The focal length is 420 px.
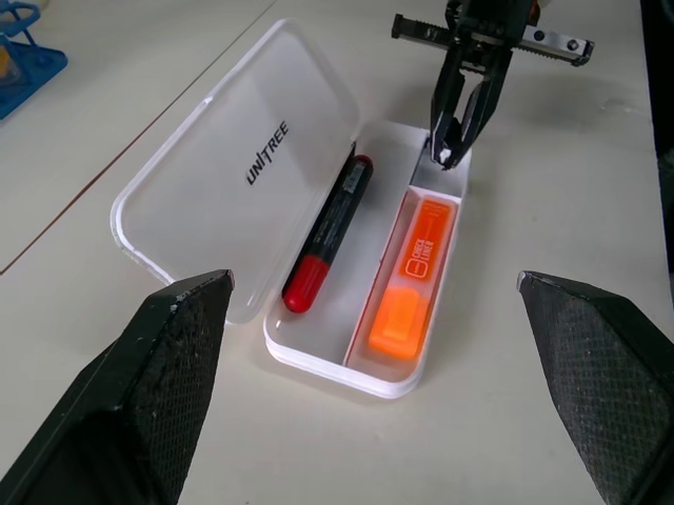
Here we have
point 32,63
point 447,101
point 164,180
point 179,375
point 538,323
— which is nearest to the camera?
point 179,375

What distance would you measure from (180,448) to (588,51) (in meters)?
0.294

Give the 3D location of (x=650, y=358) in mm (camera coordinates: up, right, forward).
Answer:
(-15, 46, 61)

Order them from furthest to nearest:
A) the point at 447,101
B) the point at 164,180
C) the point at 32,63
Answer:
the point at 32,63
the point at 447,101
the point at 164,180

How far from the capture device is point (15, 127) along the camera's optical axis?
0.325 m

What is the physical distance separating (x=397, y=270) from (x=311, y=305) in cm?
5.4

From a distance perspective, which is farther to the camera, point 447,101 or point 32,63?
point 32,63

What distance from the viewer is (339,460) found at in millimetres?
195

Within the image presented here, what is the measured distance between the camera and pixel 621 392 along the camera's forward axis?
6.5cm

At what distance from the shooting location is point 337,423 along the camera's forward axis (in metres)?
0.205

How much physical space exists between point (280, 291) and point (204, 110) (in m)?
0.105

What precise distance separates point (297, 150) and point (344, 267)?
0.263ft

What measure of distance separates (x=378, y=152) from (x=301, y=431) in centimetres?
20.7

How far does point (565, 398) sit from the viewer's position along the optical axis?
82 millimetres

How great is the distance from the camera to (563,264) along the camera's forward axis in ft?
0.872

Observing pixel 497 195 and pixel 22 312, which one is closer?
pixel 22 312

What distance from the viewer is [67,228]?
268 mm

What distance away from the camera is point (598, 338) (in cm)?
7.1

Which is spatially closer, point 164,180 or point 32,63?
point 164,180

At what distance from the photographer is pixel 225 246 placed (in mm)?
214

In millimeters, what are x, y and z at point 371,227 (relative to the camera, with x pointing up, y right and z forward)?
(18, 23, 278)

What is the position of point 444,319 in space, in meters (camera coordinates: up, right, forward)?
(-0.038, 0.063, 0.243)
